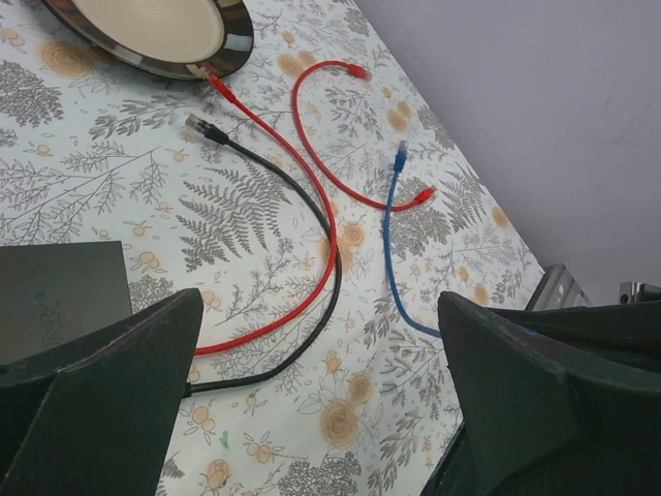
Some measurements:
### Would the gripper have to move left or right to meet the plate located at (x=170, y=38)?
Left

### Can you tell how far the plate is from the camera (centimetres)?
42.2 centimeters

